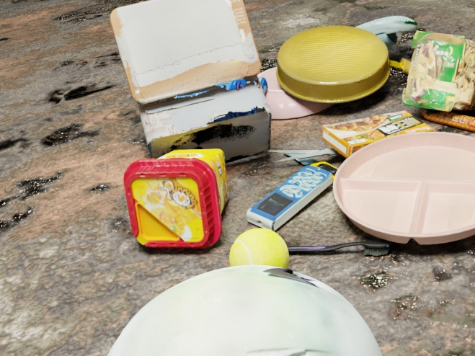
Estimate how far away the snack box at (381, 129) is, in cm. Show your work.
Opposite edges: (325, 143), (426, 123)
Real size ≈ 15.2 cm
Size in the image = √((426 − 325)² + (143 − 123)²) = 103 px
Focal length ≈ 660 px
Distance from the camera = focal length × real size ÷ size in the image = 660 × 15.2 ÷ 103 = 97.4 cm
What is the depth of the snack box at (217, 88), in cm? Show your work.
Opposite edges: (174, 100), (266, 79)
Real size ≈ 15.9 cm
Size in the image = √((266 − 174)² + (100 − 79)²) = 94 px
Distance from the camera = focal length × real size ÷ size in the image = 660 × 15.9 ÷ 94 = 111.6 cm
